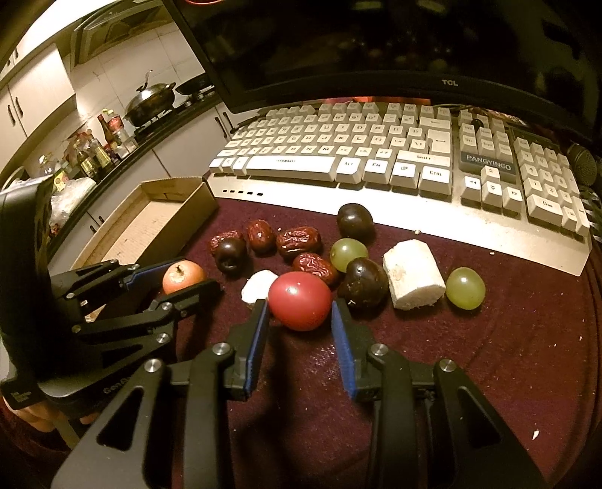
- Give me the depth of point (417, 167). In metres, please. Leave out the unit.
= 0.157
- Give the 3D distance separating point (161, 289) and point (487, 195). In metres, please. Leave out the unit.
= 0.282
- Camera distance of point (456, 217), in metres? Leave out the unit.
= 0.140
